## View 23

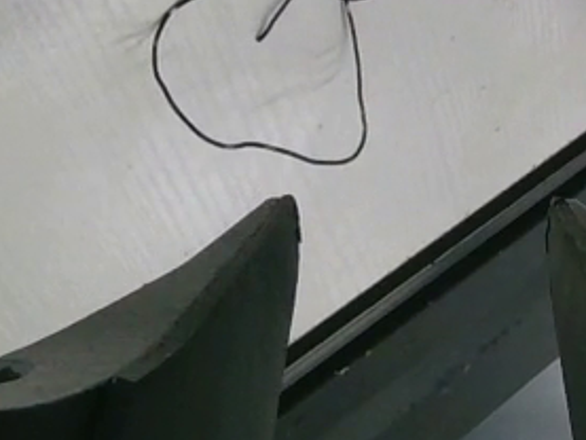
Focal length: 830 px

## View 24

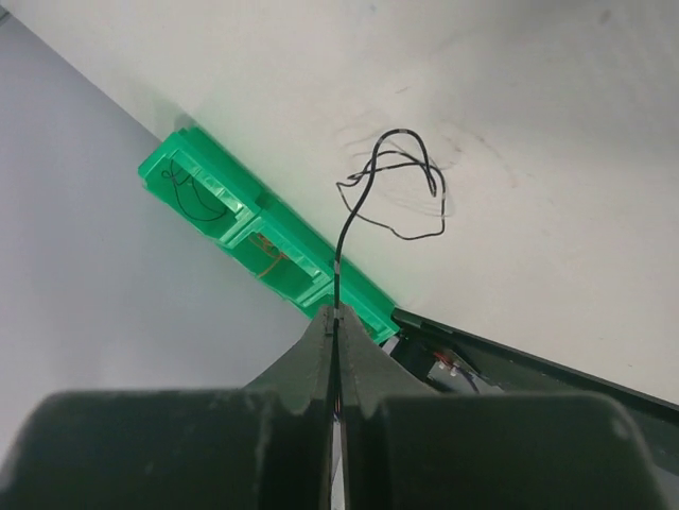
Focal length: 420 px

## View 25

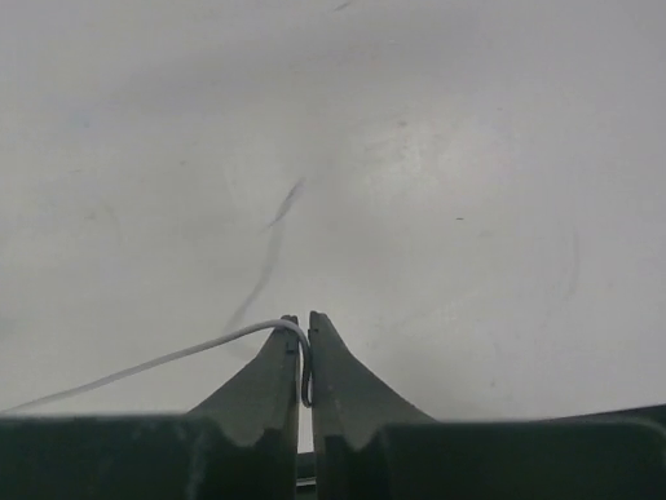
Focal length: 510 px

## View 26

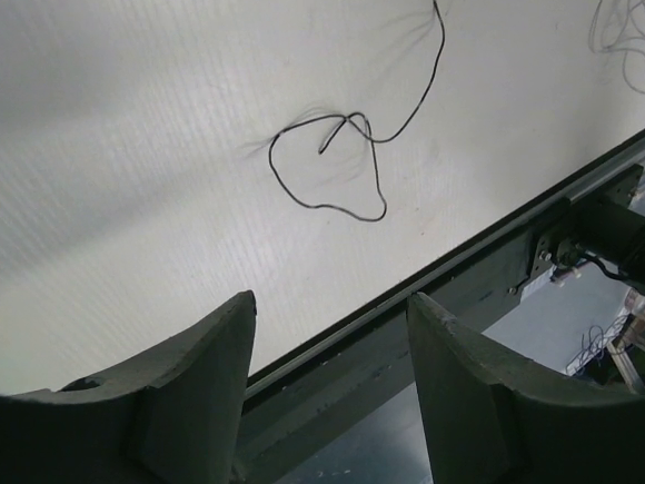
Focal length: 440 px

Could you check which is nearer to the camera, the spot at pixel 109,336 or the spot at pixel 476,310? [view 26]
the spot at pixel 109,336
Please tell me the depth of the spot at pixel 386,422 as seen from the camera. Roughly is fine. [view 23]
roughly 45 cm
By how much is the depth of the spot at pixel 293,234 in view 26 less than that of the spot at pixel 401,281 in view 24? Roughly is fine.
16 cm
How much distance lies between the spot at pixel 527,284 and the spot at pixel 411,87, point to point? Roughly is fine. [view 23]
roughly 18 cm
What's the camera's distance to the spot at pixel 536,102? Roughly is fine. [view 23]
roughly 38 cm
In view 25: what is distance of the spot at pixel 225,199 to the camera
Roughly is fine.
roughly 38 cm
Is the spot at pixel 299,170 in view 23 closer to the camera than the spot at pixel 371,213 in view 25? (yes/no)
yes
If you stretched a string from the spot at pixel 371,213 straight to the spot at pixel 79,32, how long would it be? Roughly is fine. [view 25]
roughly 25 cm
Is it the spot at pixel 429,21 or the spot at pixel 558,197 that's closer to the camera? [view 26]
the spot at pixel 429,21
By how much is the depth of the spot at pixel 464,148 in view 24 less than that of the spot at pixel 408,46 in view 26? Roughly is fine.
7 cm
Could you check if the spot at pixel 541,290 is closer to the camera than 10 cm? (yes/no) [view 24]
no
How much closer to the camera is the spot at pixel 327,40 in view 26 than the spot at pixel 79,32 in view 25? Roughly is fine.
13 cm
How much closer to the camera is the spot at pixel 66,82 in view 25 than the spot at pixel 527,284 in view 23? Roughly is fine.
10 cm
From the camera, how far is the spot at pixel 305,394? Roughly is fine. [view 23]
roughly 41 cm
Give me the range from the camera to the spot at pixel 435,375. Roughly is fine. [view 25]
roughly 41 cm
